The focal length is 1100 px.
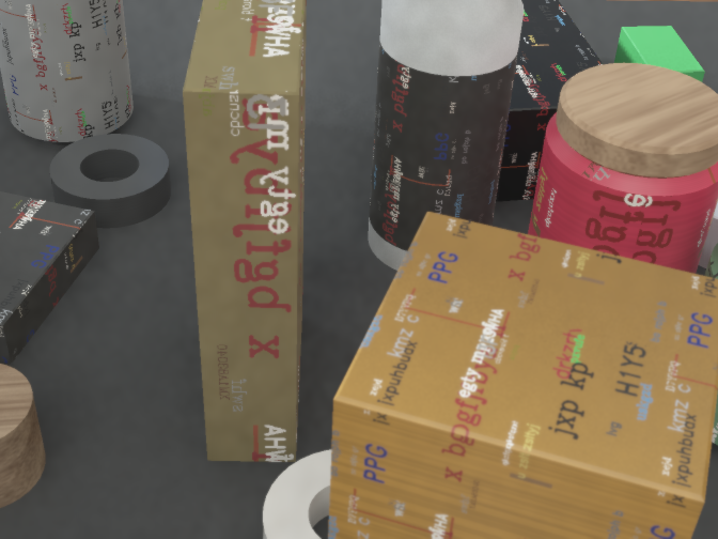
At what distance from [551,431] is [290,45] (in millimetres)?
209

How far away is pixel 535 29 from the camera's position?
66.2 cm

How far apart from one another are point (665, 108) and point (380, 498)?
0.28 meters

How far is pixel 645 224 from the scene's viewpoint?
452 mm

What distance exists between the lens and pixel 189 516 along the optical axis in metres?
0.45

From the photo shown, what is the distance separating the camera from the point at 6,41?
612 millimetres

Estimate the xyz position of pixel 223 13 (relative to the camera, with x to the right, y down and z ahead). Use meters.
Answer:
(-0.049, -0.093, 0.398)

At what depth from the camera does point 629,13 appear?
823 mm

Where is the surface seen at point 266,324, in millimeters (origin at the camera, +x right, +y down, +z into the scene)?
(-35, 21, 421)

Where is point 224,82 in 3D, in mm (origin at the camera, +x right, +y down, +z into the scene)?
(-44, -61, 360)

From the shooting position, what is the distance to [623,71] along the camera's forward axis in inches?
18.92

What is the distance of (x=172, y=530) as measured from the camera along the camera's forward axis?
44.3 cm

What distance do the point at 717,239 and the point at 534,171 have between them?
0.11 meters

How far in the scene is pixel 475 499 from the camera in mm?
224

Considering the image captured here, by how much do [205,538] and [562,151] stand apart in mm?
216

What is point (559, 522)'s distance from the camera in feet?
0.72

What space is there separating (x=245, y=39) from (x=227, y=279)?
0.09 metres
